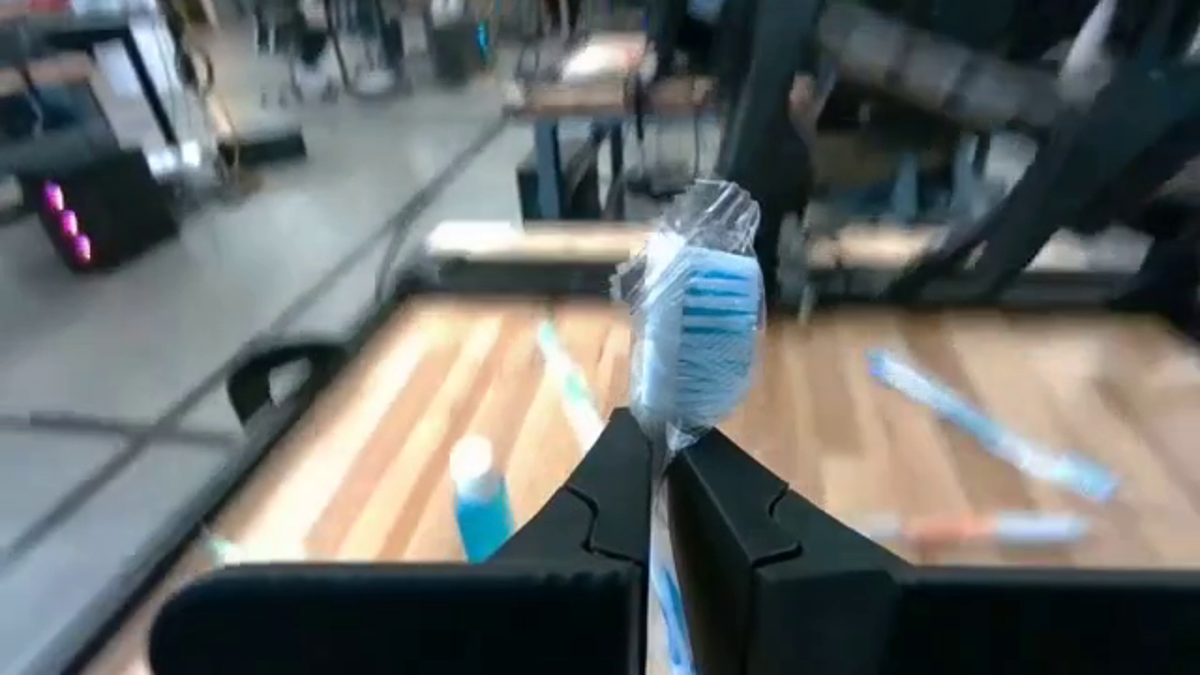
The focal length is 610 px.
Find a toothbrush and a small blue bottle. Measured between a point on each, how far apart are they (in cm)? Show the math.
Toothbrush: at (1073, 471), depth: about 40.3 cm
Small blue bottle: at (480, 494), depth: about 32.7 cm
Difference in the image plane: about 38.1 cm
Depth difference = 40.3 - 32.7 = 7.6 cm
Distance = sqrt(difference in the image plane^2 + depth difference^2) = sqrt(38.1^2 + 7.6^2) = 38.9 cm
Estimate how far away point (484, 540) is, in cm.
34.6
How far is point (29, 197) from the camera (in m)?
2.695
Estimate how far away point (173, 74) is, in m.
3.663
